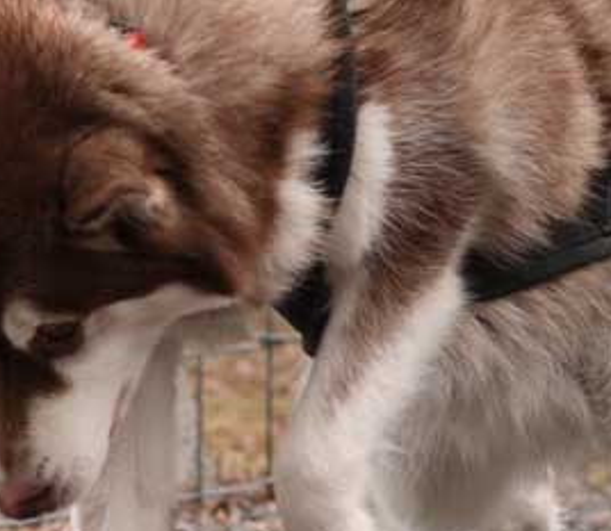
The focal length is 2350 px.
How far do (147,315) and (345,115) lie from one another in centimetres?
33

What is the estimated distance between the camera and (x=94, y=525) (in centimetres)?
285

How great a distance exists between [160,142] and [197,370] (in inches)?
82.8

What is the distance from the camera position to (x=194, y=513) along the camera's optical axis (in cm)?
468

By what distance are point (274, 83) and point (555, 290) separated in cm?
61

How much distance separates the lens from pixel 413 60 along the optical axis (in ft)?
9.03

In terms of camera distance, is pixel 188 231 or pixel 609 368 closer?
pixel 188 231

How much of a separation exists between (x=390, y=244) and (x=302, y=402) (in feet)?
0.69

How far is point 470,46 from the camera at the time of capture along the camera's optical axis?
282cm

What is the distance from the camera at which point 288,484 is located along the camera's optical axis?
2.69 meters

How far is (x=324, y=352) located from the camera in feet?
9.09

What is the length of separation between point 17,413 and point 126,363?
0.45 feet

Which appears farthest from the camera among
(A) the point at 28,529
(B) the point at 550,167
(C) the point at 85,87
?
(A) the point at 28,529

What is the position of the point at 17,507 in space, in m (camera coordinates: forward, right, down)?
(2.57, -0.31, 0.26)

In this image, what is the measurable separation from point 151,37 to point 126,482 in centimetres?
62

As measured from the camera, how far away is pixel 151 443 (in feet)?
9.47

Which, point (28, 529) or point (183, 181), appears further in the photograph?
point (28, 529)

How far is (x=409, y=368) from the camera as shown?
109 inches

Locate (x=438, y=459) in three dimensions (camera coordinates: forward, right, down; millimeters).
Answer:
(3133, 178, 258)

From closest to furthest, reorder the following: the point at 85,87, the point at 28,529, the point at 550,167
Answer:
the point at 85,87
the point at 550,167
the point at 28,529

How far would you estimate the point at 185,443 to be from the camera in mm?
4741

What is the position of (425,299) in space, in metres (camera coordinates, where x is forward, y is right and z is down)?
(2.78, 0.14, 0.04)
